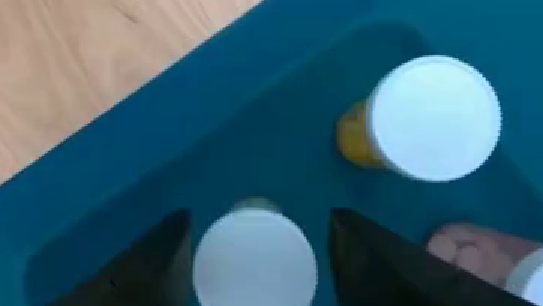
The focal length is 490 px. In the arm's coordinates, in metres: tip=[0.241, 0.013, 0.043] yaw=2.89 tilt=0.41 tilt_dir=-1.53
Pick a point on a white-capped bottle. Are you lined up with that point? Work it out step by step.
White-capped bottle: at (254, 269)
Going straight down, the gripper lands at: (259, 226)
Error right in the image ≈ -0.001 m
Error up in the image ≈ -0.008 m
Image right, in the arm's axes = (cos(yaw), sin(yaw)) = (cos(2.89), sin(2.89)) = (-0.969, 0.249)
Image up, in the arm's axes = (-sin(yaw), cos(yaw)) = (-0.249, -0.969)
Move = error right × image right + error up × image up = -0.001 × (-0.969, 0.249) + (-0.008) × (-0.249, -0.969) = (0.003, 0.008) m
Goal = tip + move = (0.241, 0.013) + (0.003, 0.008) = (0.244, 0.021) m
Distance to move = √(0.003² + 0.008²) = 0.009 m
Lined up (within 0.02 m)? 0.009 < 0.02, so yes
